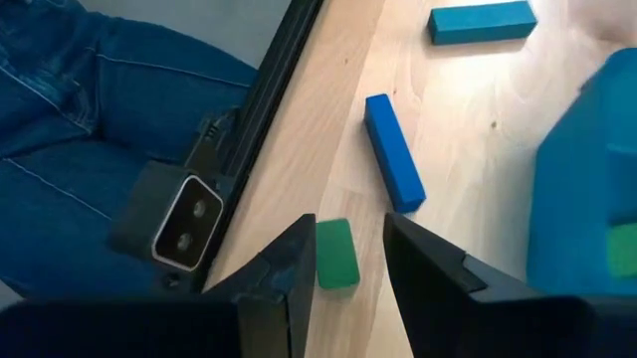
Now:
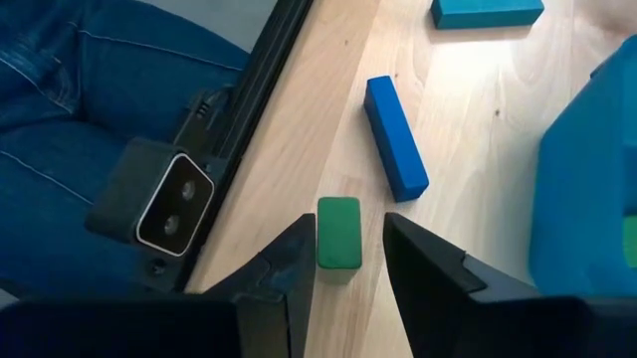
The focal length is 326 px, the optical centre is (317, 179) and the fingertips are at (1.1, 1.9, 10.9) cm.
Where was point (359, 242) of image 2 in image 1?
[355, 260]
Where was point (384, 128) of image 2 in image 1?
[382, 145]
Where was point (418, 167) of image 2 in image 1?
[415, 181]
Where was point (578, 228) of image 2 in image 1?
[570, 237]
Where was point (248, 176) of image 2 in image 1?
[255, 191]
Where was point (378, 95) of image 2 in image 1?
[376, 113]
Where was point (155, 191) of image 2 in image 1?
[169, 211]
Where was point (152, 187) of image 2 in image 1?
[166, 207]
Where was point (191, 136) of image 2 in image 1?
[201, 158]
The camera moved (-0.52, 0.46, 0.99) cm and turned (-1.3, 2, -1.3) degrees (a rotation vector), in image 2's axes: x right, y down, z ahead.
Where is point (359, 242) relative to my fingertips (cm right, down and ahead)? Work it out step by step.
Same point in image 1: (355, 260)
Lens distortion: small
Corrected for the turn = (355, 260) rotated by (1.3, -2, 1.3) degrees = (342, 253)
Disparity in x = 342 - 359 = -17 px
Pixels from centre = 342 - 317 = 25 px
Depth = (focal length · move right - pixels from centre · move ahead) / disparity = (326 · (-0.52) - 25 · 0.99) / (-17) = (-169.52 - 24.75) / (-17) = -194.27 / (-17) = 11.4 cm
Right of the camera = (x - centre x) · depth / focal length = (359 - 317) · 11.4 / 326 = 1.5 cm
Down from the camera = (y - centre y) · depth / focal length = (242 - 179) · 11.4 / 326 = 2.2 cm
From the fingertips = (right, down, depth) - fingertips = (1.5, 2.2, 11.4) - (1.1, 1.9, 10.9) = (0.4, 0.3, 0.5) cm
Would closing now pinch that exact spot? yes
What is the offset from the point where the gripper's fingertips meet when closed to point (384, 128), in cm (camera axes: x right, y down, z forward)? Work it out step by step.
Same point in image 1: (382, 145)
Lens distortion: small
Corrected for the turn = (382, 145) rotated by (1.3, -2, 1.3) degrees = (371, 139)
Disparity in x = 371 - 384 = -13 px
Pixels from centre = 371 - 317 = 54 px
Depth = (focal length · move right - pixels from centre · move ahead) / disparity = (326 · (-0.52) - 54 · 0.99) / (-13) = (-169.52 - 53.46) / (-13) = -222.98 / (-13) = 17.2 cm
Right of the camera = (x - centre x) · depth / focal length = (384 - 317) · 17.2 / 326 = 3.5 cm
Down from the camera = (y - centre y) · depth / focal length = (128 - 179) · 17.2 / 326 = -2.7 cm
From the fingertips = (right, down, depth) - fingertips = (3.5, -2.7, 17.2) - (1.1, 1.9, 10.9) = (2.4, -4.6, 6.3) cm
Would closing now pinch that exact spot? no
